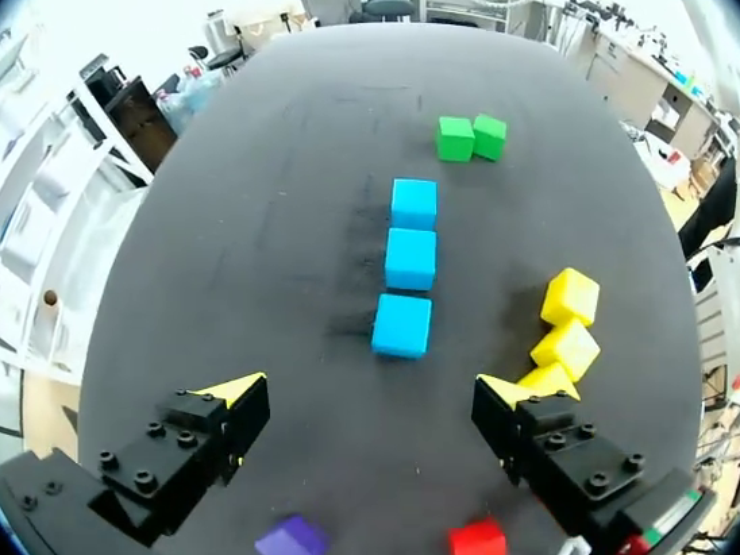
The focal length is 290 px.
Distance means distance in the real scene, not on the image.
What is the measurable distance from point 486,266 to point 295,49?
1.798ft

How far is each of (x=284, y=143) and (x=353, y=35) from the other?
0.375 metres

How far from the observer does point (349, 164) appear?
0.251 meters

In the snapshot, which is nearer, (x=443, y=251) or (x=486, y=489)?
(x=486, y=489)

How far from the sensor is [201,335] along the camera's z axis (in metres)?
0.193

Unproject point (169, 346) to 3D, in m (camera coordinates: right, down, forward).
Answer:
(-0.169, 0.058, 0.191)

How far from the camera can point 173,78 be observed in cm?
136.5

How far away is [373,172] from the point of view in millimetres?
244

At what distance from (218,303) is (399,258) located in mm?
146

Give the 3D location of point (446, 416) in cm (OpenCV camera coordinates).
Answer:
(4.8, 8.8, 15.9)

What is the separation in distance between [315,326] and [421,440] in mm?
104

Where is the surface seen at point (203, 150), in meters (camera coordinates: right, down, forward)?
(-0.214, -0.163, 0.294)

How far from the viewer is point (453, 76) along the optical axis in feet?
1.038

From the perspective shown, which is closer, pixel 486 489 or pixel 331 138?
pixel 486 489

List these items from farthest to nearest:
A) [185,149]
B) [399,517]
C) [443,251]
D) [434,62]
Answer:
[434,62]
[185,149]
[443,251]
[399,517]

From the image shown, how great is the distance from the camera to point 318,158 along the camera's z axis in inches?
10.18

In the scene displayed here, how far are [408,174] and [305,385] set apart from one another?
19.0cm

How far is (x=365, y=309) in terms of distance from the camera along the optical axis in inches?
7.61

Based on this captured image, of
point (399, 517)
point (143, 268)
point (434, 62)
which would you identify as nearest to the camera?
point (399, 517)

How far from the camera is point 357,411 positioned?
0.544ft

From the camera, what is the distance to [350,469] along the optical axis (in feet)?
0.491

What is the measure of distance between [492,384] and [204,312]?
0.686 ft

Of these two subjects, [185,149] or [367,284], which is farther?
[185,149]
